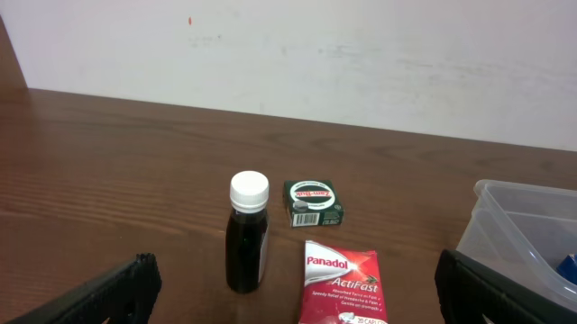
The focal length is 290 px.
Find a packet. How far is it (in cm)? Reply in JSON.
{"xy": [343, 300], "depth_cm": 23.4}
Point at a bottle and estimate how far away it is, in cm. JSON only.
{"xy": [247, 229], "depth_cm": 22.9}
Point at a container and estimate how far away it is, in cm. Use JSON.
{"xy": [519, 237], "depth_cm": 22.7}
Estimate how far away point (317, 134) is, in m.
0.562
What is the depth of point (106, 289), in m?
0.071
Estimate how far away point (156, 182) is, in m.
0.393
